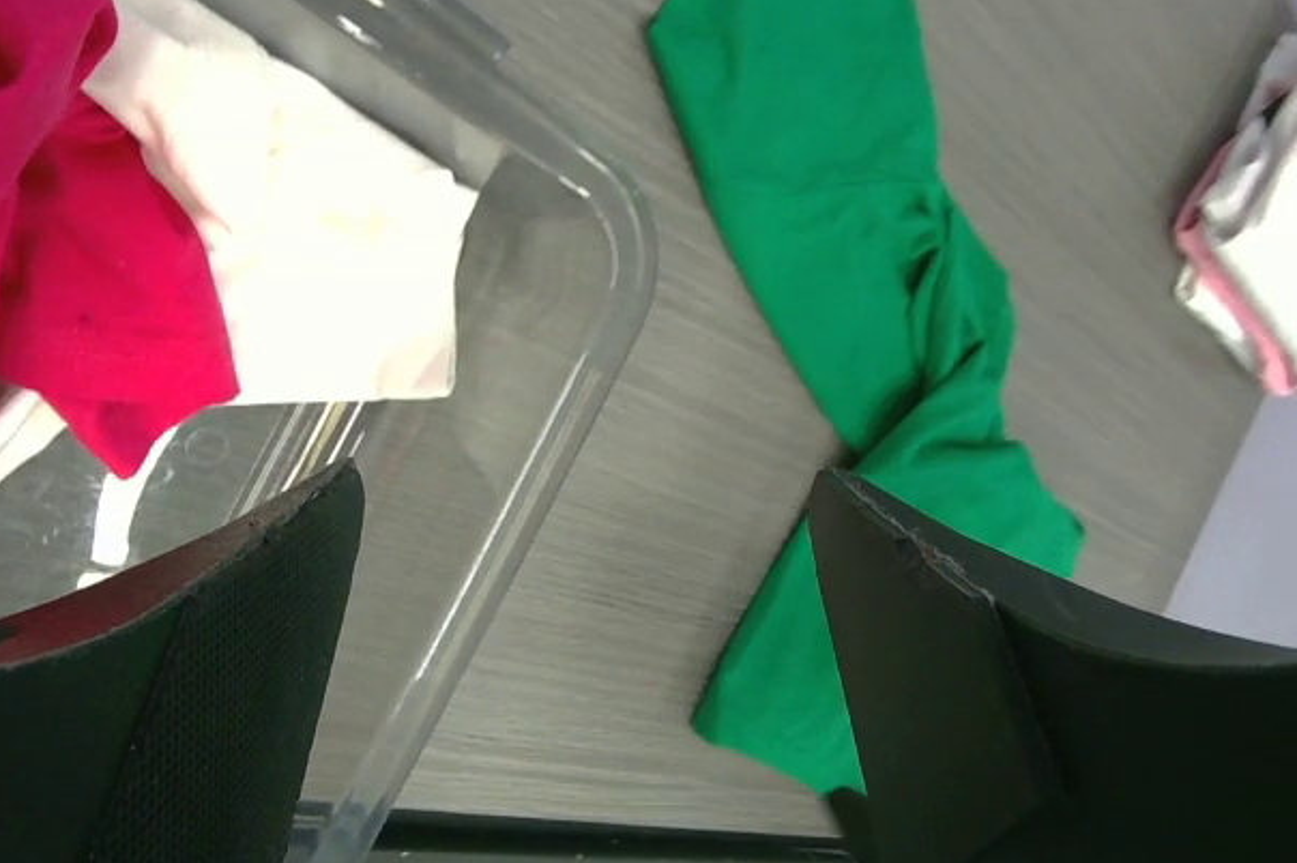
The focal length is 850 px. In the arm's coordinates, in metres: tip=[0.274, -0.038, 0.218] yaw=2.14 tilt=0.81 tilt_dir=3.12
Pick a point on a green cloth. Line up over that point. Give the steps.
Green cloth: at (784, 39)
Where the gripper would land: (328, 321)
Error right in the picture ~ 0.217 m
Error up in the picture ~ 0.116 m
Picture right, in the arm's axes = (cos(yaw), sin(yaw)) = (cos(2.14), sin(2.14)) = (-0.539, 0.842)
Picture up, in the arm's axes = (-sin(yaw), cos(yaw)) = (-0.842, -0.539)
Move = error right * picture right + error up * picture up = 0.217 * (-0.539, 0.842) + 0.116 * (-0.842, -0.539) = (-0.215, 0.120) m
Target = tip + move = (0.274, -0.038) + (-0.215, 0.120) = (0.059, 0.082) m
Distance to move = sqrt((-0.215)**2 + 0.120**2) = 0.246 m
Lined up before moving (within 0.02 m)? 0.246 >= 0.02, so no
